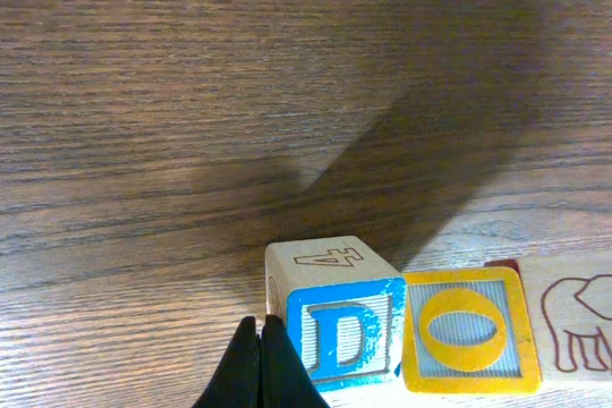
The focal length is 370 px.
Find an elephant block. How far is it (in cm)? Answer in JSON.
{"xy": [575, 282], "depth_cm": 10.1}
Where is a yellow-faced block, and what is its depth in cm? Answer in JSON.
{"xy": [469, 351], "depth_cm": 9.6}
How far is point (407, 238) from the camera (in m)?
0.126
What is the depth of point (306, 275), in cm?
9.1
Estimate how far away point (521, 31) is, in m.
0.119
